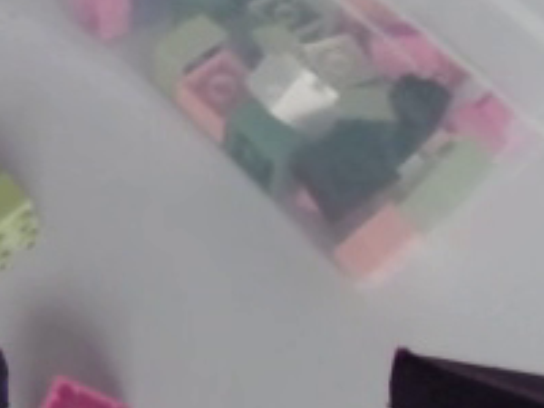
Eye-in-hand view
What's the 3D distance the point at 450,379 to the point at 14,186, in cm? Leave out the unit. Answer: 20.0
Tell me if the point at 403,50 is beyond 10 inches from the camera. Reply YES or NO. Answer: NO
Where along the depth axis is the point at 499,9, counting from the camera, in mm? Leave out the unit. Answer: 119
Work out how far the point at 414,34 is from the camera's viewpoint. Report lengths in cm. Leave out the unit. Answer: 14.9
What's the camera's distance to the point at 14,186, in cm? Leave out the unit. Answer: 23.9
